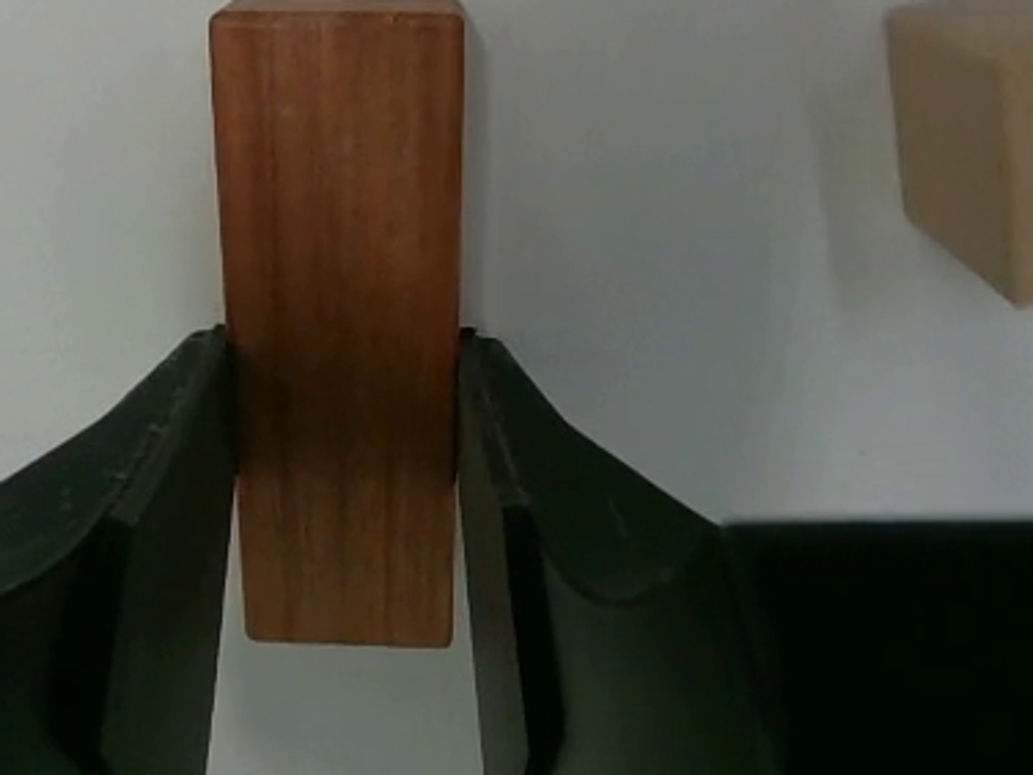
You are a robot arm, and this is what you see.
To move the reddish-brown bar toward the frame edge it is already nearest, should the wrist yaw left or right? right
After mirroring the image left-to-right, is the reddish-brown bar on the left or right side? right
